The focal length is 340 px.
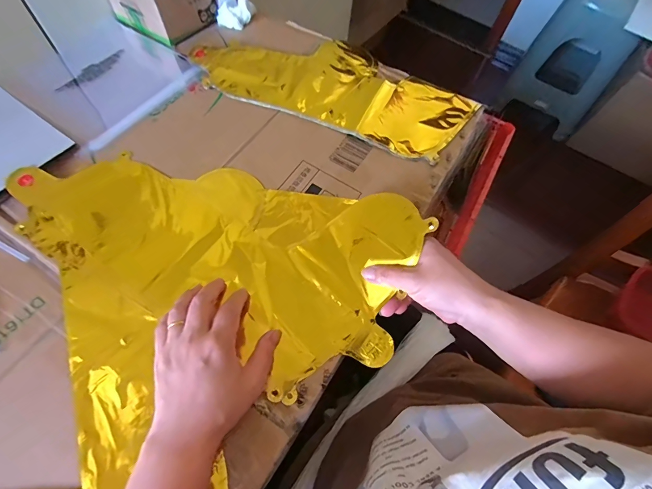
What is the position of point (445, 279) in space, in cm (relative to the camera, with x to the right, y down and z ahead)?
(10.7, 3.2, 30.9)

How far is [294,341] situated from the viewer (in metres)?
0.351

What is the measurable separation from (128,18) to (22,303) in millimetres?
476

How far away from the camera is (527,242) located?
1430 millimetres

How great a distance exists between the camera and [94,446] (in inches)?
11.47

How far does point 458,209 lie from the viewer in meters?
0.857

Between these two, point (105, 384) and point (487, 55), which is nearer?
point (105, 384)

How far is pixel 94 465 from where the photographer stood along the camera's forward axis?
0.286 meters

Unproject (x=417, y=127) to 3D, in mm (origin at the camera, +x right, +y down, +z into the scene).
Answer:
(130, -166, 485)

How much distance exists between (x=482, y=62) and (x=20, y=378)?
2130 millimetres

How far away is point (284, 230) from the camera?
1.307 ft

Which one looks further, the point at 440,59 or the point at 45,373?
the point at 440,59

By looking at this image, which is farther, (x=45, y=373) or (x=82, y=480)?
(x=45, y=373)

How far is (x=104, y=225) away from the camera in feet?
1.269

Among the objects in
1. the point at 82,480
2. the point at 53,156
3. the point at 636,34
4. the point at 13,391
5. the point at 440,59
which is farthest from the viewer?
the point at 440,59

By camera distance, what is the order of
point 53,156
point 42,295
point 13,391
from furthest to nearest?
point 53,156, point 42,295, point 13,391

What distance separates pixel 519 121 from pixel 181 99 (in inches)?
65.04

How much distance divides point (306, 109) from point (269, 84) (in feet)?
0.233

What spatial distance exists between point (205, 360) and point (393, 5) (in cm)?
186.6

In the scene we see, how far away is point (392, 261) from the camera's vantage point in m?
0.358

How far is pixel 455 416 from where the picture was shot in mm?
345

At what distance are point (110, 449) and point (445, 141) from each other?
1.677ft

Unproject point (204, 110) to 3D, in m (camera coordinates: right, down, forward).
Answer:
(-0.171, -0.189, 0.484)
